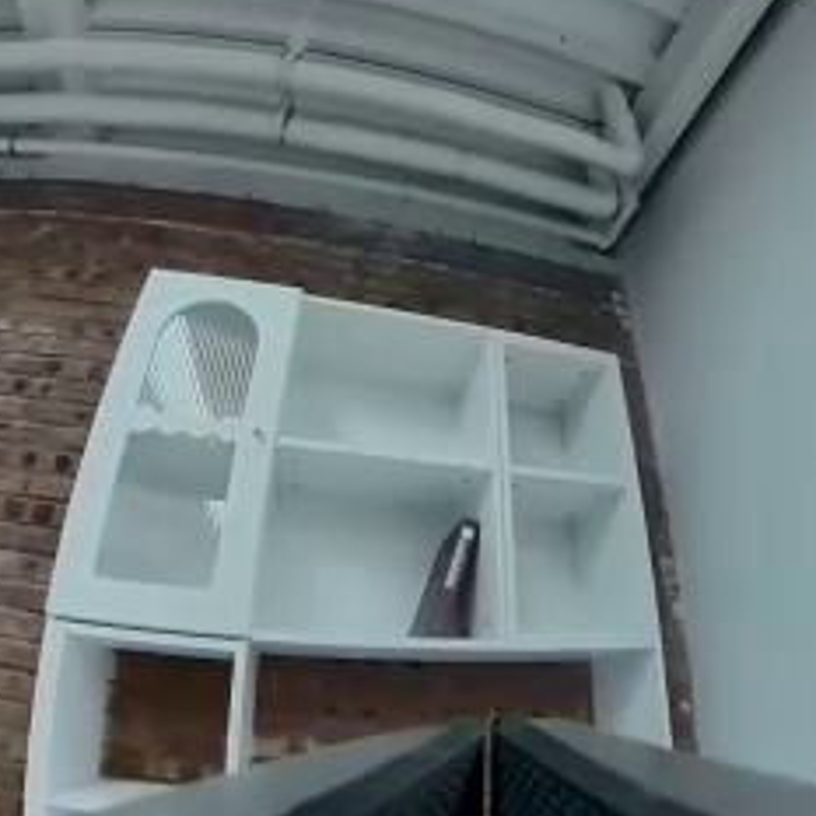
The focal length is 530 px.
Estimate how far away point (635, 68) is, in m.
1.476
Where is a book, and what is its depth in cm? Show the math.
Location: (453, 579)
Edge pixels: (439, 640), (459, 519)
Size in the image = √((459 - 439)² + (640 - 519)²) = 123 px
Physical size ≈ 22.9 cm
Distance = focal length · physical size / size in the image = 530 · 22.9 / 123 = 98.7 cm
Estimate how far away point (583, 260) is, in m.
1.828
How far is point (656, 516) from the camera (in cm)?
142.9
